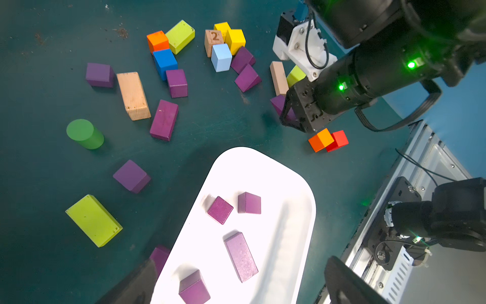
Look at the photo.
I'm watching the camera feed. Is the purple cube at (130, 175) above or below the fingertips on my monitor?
Above
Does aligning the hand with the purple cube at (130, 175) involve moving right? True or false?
False
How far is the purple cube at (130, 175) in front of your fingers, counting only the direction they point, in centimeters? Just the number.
13.2
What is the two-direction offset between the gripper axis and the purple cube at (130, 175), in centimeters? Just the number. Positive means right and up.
[-14.4, -2.6]
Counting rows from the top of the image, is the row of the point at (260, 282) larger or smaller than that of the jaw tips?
Larger
